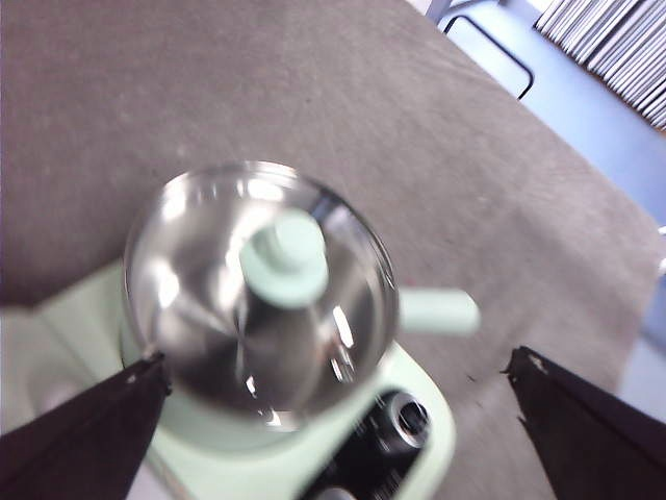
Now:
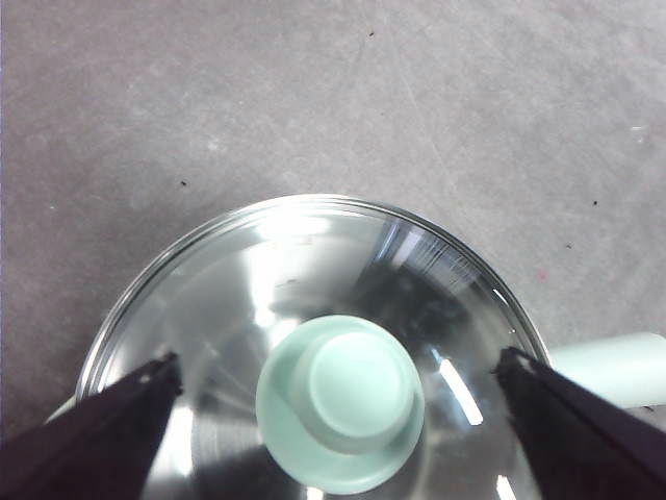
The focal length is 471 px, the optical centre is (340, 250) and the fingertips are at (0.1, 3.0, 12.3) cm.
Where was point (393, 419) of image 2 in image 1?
[314, 256]
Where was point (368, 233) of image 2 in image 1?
[307, 202]
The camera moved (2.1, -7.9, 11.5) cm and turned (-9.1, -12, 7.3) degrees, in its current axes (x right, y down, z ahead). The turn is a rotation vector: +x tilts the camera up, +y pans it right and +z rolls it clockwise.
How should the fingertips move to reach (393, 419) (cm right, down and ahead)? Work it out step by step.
In image 1: (314, 256)
Lens distortion: small
With the camera's turn undone = (314, 256) rotated by (9.1, 12, -7.3) degrees = (410, 177)
Shift in y = 177 − 419 = -242 px
Pixels from centre = 177 − 250 = -73 px
Depth = (focal length × move down − pixels from centre × move ahead) ÷ shift = (471 × (-7.9) − (-73) × 11.5) ÷ (-242) = (-3720.9 − (-839.5)) ÷ (-242) = -2881.4 ÷ (-242) = 11.9 cm
Right of the camera = (x − centre x) × depth ÷ focal length = (393 − 340) × 11.9 ÷ 471 = 1.3 cm
Down from the camera = (y − centre y) × depth ÷ focal length = (419 − 250) × 11.9 ÷ 471 = 4.3 cm
Offset = (right, down, depth) − fingertips = (1.3, 4.3, 11.9) − (0.1, 3.0, 12.3) = (1.2, 1.3, -0.4) cm
Between the fingers? maybe
